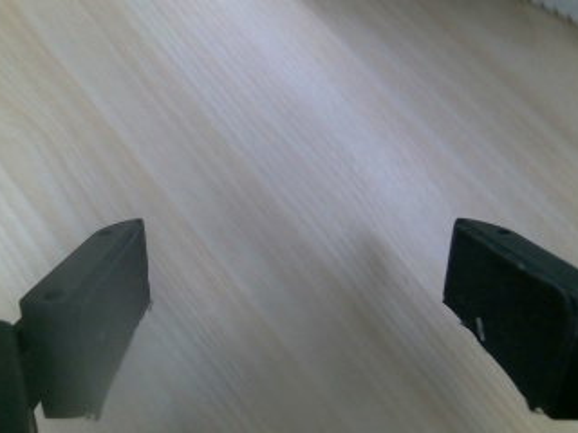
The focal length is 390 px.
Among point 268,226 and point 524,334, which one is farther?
point 268,226

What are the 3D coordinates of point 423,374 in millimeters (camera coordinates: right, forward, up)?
(45, 136, -54)

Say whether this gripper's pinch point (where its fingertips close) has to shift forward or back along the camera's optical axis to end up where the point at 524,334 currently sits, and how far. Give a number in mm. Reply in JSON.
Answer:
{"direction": "back", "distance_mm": 38}

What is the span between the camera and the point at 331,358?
13.6 cm

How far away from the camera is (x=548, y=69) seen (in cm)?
14.3

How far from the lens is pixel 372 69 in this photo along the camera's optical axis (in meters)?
0.141

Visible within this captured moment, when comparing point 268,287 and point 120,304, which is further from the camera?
point 268,287

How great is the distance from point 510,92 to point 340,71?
2.34 inches

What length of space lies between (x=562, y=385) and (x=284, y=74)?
11.6 centimetres

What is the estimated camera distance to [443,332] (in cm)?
13.7

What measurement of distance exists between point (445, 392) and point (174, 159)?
123mm

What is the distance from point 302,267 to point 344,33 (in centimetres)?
8.5

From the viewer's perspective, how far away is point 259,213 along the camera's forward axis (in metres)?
0.138

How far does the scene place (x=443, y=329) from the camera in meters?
0.137

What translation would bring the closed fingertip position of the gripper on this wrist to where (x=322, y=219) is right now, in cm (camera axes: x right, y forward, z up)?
(1.1, 2.6, 0.5)

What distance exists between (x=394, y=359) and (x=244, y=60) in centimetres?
11.7

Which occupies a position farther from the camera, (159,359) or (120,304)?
(159,359)

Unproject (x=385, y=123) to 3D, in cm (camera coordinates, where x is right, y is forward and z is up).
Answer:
(3.4, 14.0, 3.3)

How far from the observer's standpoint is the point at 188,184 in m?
0.138

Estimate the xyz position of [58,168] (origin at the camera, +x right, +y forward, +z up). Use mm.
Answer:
(-84, 137, 18)

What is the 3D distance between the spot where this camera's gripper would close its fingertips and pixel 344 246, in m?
0.031

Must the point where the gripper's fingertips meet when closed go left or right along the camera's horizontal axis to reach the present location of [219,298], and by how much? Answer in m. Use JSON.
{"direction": "left", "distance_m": 0.025}

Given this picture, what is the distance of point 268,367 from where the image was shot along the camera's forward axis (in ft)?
0.444

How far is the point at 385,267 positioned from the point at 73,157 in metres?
0.118

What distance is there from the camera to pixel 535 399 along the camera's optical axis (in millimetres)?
73
